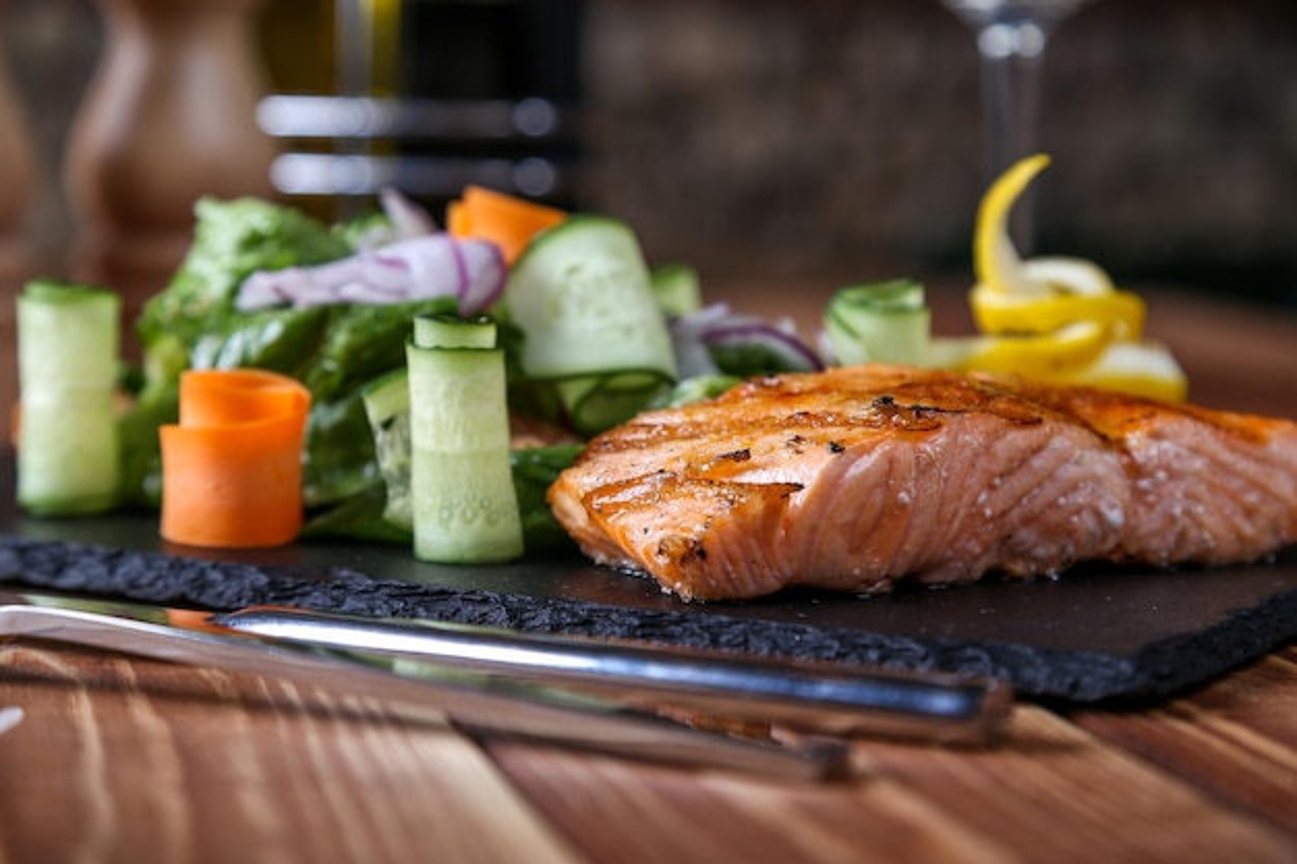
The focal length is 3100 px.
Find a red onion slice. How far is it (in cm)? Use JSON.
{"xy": [388, 276], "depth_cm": 58.6}
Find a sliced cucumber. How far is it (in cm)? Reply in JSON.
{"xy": [460, 448], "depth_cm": 53.1}
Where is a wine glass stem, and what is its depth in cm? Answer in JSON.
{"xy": [1012, 108], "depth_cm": 91.0}
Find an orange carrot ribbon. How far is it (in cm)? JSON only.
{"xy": [235, 461], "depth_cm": 54.7}
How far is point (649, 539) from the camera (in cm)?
49.3
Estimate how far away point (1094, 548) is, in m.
0.522
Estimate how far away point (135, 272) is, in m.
0.985
